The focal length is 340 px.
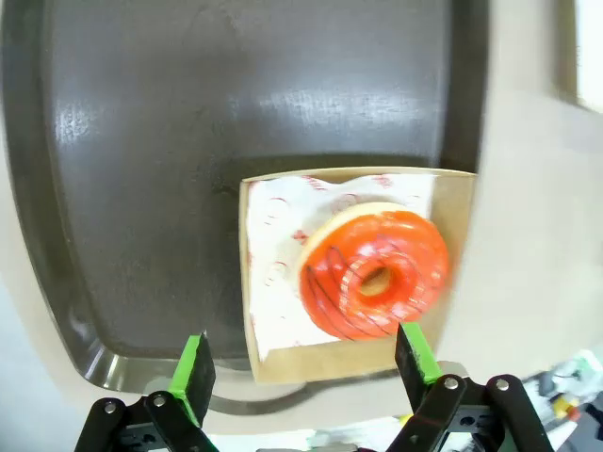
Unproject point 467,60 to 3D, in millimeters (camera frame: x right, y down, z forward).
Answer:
(100, -102, 170)

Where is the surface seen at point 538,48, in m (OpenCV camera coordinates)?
(0.176, -0.135, 0.182)

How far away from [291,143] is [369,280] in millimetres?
93

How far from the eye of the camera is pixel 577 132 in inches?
8.36

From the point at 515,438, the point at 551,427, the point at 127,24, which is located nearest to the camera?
the point at 515,438

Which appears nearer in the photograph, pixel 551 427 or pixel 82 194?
pixel 82 194

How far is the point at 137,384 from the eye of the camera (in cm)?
23.5

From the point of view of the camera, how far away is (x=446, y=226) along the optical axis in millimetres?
203

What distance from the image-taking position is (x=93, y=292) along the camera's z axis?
216 mm

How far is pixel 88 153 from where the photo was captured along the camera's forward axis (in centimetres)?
17.8

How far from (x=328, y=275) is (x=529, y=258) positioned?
20.2 centimetres

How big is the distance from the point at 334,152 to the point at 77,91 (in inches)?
6.39

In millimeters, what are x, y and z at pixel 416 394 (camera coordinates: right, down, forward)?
(39, 56, 102)

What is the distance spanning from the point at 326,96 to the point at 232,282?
0.133 metres

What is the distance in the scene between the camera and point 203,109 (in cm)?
17.8

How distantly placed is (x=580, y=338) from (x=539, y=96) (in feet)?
1.153

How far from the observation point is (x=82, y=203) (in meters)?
0.190

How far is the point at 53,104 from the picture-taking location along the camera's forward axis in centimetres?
16.1

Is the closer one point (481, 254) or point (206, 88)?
point (206, 88)

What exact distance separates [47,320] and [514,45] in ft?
1.383

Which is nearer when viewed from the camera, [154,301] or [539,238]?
[154,301]

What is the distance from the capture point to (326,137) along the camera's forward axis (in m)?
0.193

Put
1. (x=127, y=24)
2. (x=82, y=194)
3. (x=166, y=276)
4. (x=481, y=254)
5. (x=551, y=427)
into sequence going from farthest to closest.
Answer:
1. (x=551, y=427)
2. (x=481, y=254)
3. (x=166, y=276)
4. (x=82, y=194)
5. (x=127, y=24)
